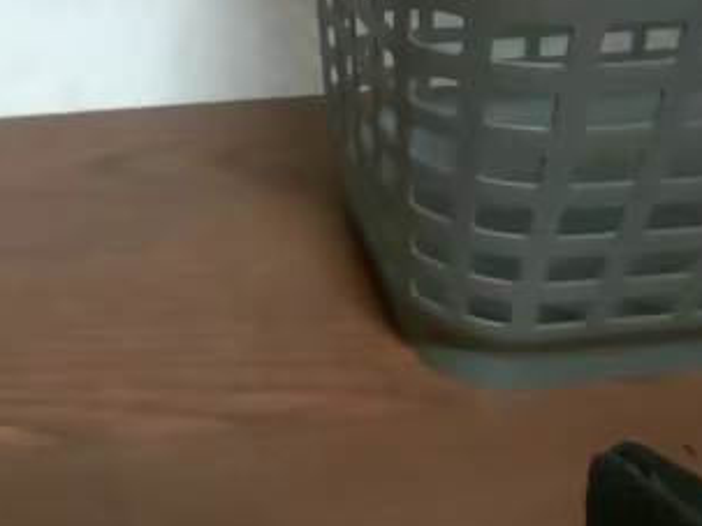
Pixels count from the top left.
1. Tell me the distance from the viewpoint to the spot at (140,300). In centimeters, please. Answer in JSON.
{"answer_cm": 39.1}
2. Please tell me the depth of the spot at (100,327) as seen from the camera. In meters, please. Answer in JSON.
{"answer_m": 0.369}
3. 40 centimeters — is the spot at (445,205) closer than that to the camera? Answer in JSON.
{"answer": true}
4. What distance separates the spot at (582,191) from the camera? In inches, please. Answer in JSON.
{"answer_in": 10.8}
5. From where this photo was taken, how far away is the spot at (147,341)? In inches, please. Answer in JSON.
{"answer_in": 14.3}
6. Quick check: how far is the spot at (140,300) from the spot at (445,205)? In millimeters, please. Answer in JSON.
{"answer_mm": 180}
